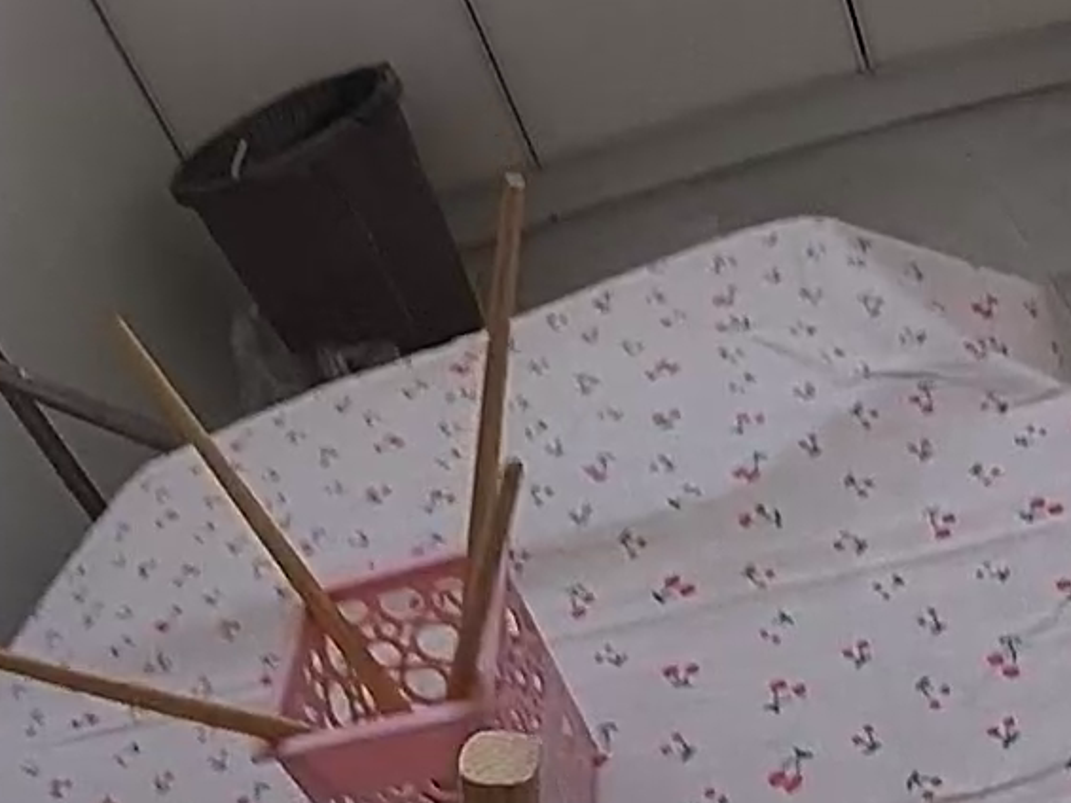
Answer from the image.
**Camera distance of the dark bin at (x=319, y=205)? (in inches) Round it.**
approximately 42 inches

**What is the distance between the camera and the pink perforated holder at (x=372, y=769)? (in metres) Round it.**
approximately 0.34 metres

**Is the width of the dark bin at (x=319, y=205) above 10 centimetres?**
yes

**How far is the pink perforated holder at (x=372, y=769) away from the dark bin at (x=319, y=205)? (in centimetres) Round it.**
approximately 84 centimetres

